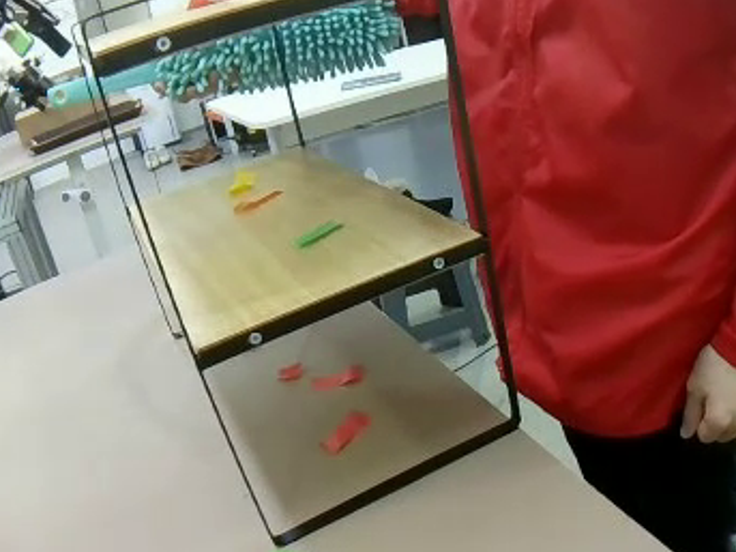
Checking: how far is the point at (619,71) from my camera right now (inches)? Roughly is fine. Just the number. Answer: 20
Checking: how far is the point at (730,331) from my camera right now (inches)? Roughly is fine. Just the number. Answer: 22
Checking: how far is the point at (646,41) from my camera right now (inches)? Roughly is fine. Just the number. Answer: 19
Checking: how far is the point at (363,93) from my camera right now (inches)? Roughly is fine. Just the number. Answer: 77
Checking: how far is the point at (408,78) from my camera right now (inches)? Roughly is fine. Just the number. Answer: 81
